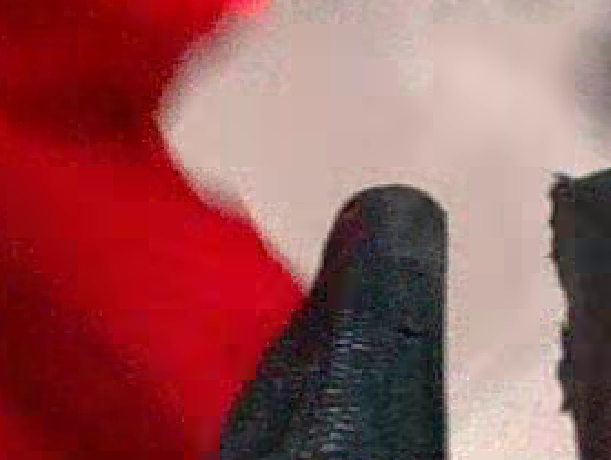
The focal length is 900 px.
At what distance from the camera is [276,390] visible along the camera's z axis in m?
0.07

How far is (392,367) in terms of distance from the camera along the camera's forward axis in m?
0.07

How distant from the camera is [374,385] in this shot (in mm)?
65

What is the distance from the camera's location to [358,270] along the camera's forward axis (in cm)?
7.6

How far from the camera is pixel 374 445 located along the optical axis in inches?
2.40

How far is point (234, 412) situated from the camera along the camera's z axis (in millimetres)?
69

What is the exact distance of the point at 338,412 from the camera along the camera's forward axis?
0.207 ft

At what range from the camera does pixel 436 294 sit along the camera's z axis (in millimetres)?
75

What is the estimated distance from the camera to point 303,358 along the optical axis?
0.07m
